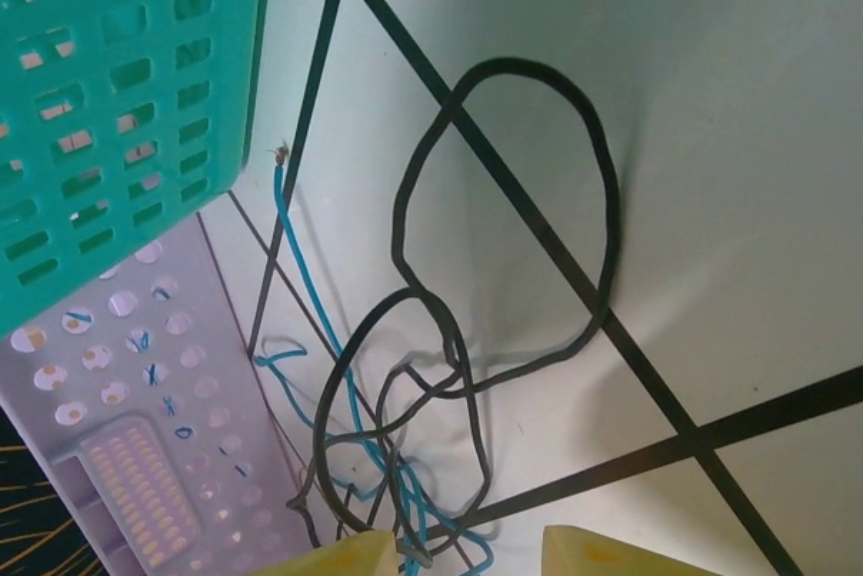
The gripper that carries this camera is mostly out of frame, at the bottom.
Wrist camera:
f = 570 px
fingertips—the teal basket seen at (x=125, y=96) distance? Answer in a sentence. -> The distance separating the teal basket seen at (x=125, y=96) from the fingertips is 10.5cm.
